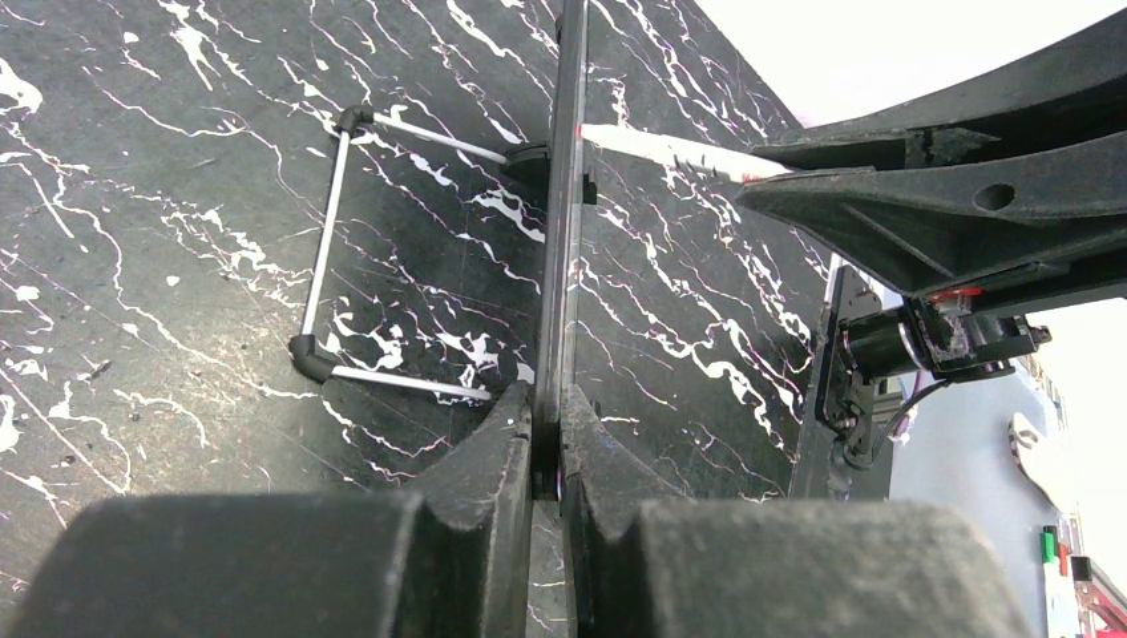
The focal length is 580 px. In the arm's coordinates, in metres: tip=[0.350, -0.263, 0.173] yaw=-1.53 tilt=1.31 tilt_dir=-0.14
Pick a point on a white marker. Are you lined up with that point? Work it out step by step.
White marker: pixel (670, 152)
Spot straight below the gripper: (358, 463)
Offset right in the picture ≈ 0.053 m
Offset up in the picture ≈ 0.098 m
Picture right, in the arm's axes = (cos(yaw), sin(yaw)) = (cos(-1.53), sin(-1.53)) = (0.041, -0.999)
Picture up, in the arm's axes = (-sin(yaw), cos(yaw)) = (0.999, 0.041)
Move = offset right · picture right + offset up · picture up = 0.053 · (0.041, -0.999) + 0.098 · (0.999, 0.041) = (0.100, -0.049) m
Goal = tip + move = (0.350, -0.263) + (0.100, -0.049) = (0.450, -0.312) m
Length of the move = √(0.100² + (-0.049)²) = 0.111 m
Lined up (within 0.02 m)? 0.111 ≥ 0.02, so no
